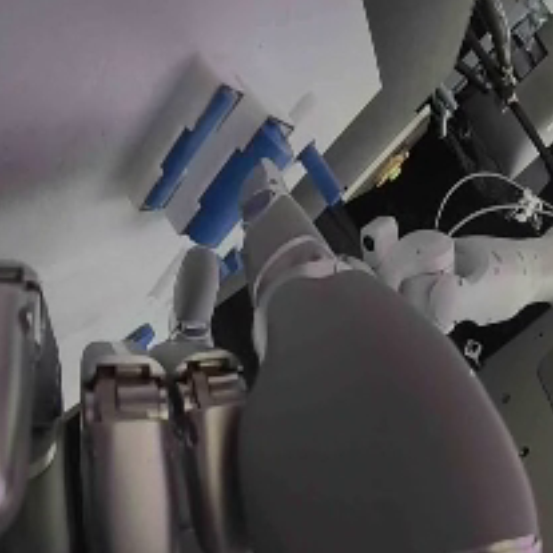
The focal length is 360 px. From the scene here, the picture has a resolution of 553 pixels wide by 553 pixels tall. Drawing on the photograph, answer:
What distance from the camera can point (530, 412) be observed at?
1.922 m

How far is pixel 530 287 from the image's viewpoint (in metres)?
0.462

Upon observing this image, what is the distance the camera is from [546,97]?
1132 millimetres

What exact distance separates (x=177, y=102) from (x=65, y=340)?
0.152 m

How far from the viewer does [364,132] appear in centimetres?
46.8

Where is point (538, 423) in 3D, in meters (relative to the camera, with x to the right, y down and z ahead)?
(1.638, 0.705, 1.812)

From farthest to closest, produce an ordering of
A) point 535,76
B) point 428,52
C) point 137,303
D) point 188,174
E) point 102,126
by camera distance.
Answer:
point 535,76 > point 428,52 > point 137,303 > point 188,174 > point 102,126

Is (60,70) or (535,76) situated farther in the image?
(535,76)

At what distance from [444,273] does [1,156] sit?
476 mm

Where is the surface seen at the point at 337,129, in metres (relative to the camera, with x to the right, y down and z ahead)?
(0.060, -0.115, 0.338)

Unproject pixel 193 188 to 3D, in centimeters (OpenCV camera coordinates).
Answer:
(-3.8, -3.3, 16.0)

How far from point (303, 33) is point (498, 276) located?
1.401 feet

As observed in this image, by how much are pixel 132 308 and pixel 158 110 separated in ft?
0.571

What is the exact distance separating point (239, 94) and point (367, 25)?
4.86 inches

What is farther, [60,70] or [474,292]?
[474,292]

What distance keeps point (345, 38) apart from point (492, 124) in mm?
1422

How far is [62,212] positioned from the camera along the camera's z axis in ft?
0.396

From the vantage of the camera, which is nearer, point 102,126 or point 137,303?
point 102,126

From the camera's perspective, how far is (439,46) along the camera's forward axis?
0.407m

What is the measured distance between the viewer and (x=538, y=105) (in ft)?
3.771

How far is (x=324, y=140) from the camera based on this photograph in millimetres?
328

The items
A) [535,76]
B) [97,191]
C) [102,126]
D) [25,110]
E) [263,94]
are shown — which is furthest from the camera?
[535,76]

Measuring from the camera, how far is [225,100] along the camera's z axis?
0.409 feet
